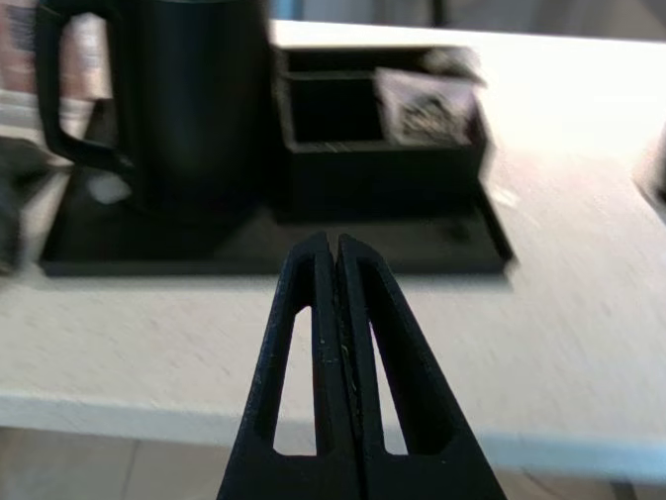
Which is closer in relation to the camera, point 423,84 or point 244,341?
point 244,341

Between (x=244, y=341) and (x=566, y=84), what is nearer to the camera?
(x=244, y=341)

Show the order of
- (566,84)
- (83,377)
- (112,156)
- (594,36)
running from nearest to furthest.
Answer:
1. (83,377)
2. (112,156)
3. (566,84)
4. (594,36)

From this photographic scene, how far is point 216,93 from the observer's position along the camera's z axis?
46.0 cm

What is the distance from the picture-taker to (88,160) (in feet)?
1.561

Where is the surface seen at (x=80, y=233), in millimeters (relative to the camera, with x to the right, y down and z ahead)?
(-201, -13, 496)

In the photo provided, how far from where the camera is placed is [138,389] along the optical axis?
407 mm

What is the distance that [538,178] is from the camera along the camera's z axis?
1.931 ft

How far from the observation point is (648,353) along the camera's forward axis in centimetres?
46.0

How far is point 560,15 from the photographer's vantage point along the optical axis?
1.710 m

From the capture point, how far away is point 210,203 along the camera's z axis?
512 millimetres

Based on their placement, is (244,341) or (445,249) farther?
(445,249)

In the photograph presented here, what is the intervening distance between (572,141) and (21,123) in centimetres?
53.0

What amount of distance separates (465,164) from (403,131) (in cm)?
5.7

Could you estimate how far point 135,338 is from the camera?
43.4cm

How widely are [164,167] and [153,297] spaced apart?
0.330 ft

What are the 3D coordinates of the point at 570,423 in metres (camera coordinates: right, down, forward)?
(0.150, 0.111, 0.417)

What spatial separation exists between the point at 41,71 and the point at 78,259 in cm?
13.8

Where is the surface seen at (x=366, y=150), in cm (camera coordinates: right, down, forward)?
(2.5, -7.7, 51.4)

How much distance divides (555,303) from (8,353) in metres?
0.391

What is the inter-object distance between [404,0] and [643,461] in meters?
1.441

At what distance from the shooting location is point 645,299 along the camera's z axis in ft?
1.630

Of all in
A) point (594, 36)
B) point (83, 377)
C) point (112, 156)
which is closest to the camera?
point (83, 377)
